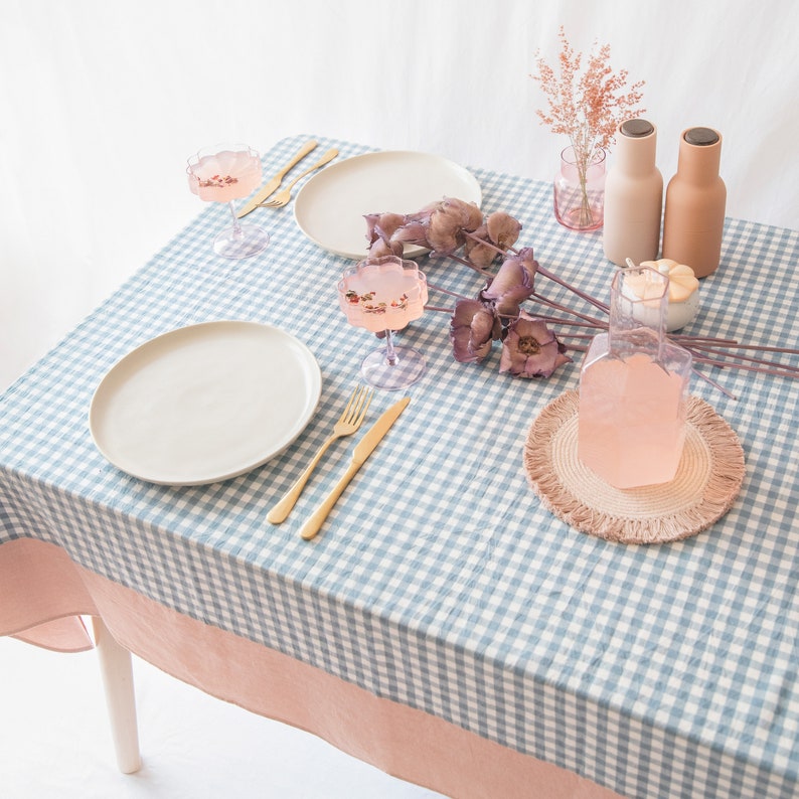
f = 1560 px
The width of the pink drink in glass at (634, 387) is 0.11 meters.
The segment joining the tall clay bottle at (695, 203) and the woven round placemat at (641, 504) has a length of 0.43 meters.
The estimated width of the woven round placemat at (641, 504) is 0.23 meters.
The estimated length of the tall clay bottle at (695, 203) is 0.18 meters.
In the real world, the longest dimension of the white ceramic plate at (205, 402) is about 0.28 meters.
